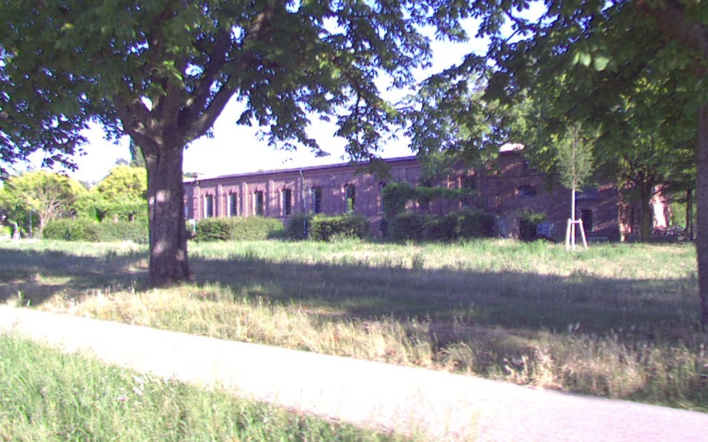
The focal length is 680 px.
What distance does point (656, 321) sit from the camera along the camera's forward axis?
6811 mm

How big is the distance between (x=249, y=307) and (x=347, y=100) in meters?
9.74

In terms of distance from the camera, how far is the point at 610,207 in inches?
1795

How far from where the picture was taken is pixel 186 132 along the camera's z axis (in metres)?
12.9

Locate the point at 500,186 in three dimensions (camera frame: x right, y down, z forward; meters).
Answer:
(11.06, -2.50, 51.25)

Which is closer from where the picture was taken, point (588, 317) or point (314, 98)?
point (588, 317)

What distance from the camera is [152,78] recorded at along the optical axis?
39.4 ft

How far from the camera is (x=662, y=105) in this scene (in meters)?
11.0

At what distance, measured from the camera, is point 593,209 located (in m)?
46.4

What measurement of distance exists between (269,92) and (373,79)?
232 centimetres

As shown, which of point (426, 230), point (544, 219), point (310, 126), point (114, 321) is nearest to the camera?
point (114, 321)

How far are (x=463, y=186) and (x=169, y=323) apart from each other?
122 ft

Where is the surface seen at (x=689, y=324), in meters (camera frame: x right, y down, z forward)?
(3.29, 0.98, 6.59)

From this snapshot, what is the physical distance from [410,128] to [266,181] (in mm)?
55053

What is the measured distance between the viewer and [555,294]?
9.96m

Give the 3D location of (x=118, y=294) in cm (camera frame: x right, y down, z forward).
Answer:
(-400, 122, 1161)

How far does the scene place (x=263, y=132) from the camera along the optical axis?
59.6 feet

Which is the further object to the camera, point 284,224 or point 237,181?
point 237,181

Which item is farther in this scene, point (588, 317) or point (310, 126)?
point (310, 126)

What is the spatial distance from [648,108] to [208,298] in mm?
7652

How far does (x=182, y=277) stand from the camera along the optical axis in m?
12.8

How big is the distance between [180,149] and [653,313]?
928 centimetres

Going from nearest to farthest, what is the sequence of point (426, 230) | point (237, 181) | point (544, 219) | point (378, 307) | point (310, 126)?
point (378, 307), point (310, 126), point (426, 230), point (544, 219), point (237, 181)
